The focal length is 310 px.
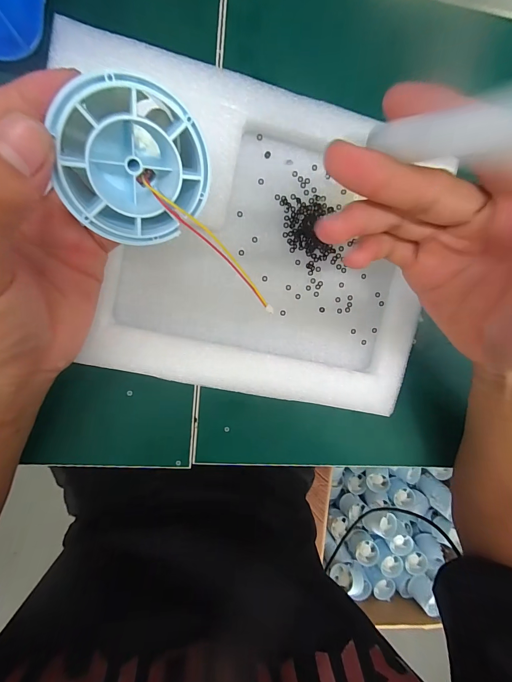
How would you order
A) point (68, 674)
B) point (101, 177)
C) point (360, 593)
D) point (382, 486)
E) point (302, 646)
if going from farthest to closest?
point (382, 486), point (360, 593), point (302, 646), point (68, 674), point (101, 177)

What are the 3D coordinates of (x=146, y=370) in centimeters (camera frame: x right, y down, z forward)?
(-6.9, 1.8, 19.6)

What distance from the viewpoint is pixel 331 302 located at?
8.78 inches

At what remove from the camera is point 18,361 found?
0.449 ft

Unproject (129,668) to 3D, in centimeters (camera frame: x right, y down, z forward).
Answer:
(-7.3, 19.0, 18.1)

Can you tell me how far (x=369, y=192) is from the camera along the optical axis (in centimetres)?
12.6

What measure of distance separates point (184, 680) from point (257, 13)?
413 millimetres

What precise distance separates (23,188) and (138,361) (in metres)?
0.12

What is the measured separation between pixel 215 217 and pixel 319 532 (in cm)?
61.3

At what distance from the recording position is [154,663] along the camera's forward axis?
18.7 cm

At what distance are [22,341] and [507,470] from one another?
0.923ft

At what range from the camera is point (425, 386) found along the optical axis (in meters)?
0.26

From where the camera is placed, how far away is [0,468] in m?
0.19

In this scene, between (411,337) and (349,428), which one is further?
(349,428)

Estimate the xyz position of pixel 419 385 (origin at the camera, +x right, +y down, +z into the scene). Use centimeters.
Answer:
(13.5, 3.7, 25.8)

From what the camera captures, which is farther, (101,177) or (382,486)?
(382,486)

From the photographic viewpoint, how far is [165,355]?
0.20 meters

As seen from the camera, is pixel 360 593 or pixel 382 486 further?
pixel 382 486

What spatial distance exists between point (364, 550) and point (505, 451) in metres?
0.63

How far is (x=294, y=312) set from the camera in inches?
8.71

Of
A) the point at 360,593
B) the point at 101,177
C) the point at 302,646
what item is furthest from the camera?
the point at 360,593

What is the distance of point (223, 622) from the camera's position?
0.22m

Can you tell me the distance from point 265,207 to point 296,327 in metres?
0.09
